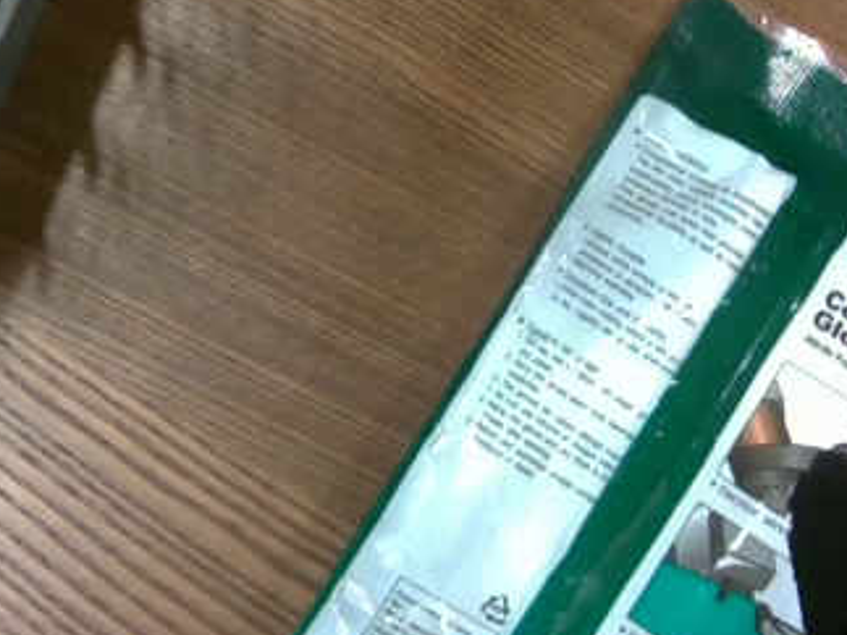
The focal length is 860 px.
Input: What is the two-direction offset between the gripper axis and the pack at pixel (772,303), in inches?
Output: It's 4.7 in right and 2.4 in down in the gripper's frame.
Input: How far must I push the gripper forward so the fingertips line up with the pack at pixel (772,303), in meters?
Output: Roughly 0.136 m.
